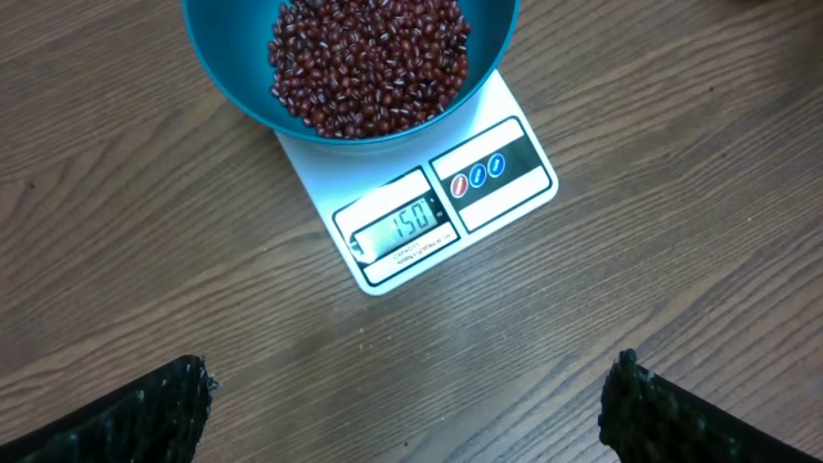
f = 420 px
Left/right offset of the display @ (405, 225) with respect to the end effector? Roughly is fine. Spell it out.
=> Left by five millimetres.
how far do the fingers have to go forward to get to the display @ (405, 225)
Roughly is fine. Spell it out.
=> One hundred seventy-nine millimetres.
